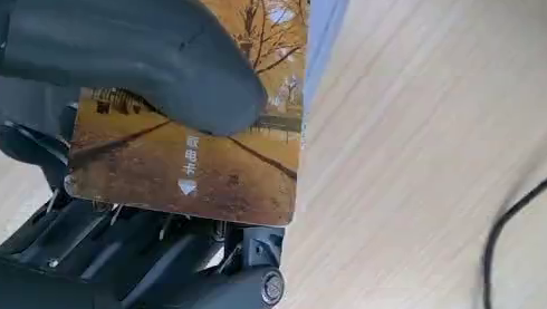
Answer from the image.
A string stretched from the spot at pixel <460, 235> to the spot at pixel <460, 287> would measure 4.3 centimeters.
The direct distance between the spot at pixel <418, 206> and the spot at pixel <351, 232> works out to 3.9 centimeters.
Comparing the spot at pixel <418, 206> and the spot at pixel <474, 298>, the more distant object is the spot at pixel <474, 298>.
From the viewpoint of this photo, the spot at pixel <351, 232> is 24.8 centimeters away.
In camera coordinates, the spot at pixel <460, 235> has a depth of 27.9 centimeters.
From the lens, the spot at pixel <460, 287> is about 30.1 centimeters away.
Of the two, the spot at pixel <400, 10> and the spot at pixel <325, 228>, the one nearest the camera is the spot at pixel <400, 10>.
